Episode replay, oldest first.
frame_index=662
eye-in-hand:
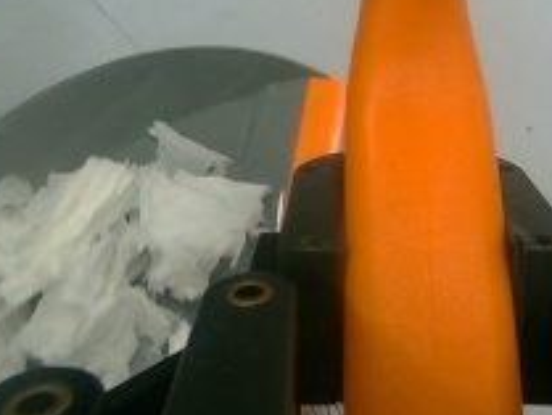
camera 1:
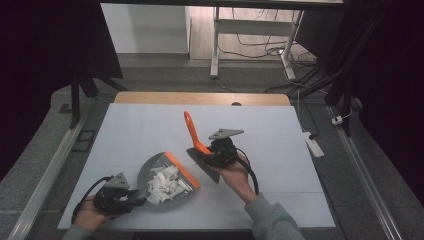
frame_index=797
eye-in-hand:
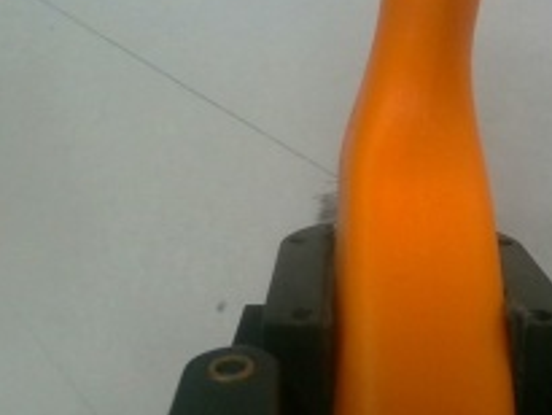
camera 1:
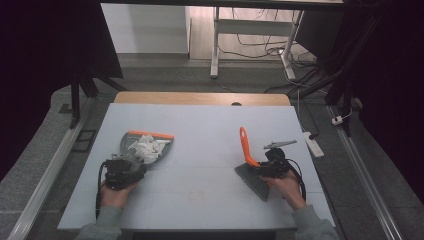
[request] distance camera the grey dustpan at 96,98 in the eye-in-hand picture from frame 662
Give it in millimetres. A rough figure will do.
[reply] around 239 mm
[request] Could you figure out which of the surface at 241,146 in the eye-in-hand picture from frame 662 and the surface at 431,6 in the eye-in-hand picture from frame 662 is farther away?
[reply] the surface at 241,146 in the eye-in-hand picture from frame 662
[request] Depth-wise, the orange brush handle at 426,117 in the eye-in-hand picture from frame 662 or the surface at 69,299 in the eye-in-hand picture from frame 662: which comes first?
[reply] the orange brush handle at 426,117 in the eye-in-hand picture from frame 662
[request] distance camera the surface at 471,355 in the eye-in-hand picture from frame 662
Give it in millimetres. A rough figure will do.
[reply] around 71 mm
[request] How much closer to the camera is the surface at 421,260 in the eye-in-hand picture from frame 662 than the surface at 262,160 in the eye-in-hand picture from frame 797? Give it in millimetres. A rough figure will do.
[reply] 102 mm
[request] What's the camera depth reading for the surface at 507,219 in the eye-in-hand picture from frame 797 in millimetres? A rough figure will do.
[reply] around 137 mm
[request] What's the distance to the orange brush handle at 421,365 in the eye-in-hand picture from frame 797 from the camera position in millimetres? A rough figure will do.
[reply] around 73 mm
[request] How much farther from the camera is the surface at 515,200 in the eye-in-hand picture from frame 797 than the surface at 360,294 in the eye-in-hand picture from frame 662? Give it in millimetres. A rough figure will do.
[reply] 61 mm
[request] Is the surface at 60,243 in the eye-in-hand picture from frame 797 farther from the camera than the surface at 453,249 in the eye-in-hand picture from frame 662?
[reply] yes
